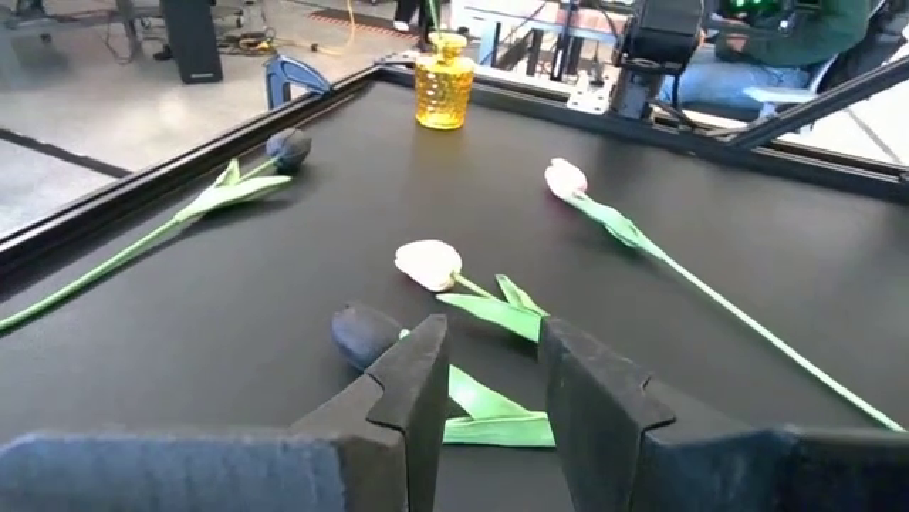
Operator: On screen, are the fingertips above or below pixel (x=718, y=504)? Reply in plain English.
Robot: The fingertips appear above pixel (x=718, y=504) in the frame.
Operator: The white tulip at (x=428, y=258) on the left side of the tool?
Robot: Yes
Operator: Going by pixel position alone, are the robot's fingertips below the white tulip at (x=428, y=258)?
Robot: Yes.
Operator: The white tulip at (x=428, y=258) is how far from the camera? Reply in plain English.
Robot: The z-distance from the camera to the white tulip at (x=428, y=258) is 32.7 centimetres.
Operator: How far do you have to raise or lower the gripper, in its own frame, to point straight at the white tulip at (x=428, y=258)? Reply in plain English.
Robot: The up/down offset of the white tulip at (x=428, y=258) from the tool axis, in the gripper's frame, is 5.5 centimetres down.
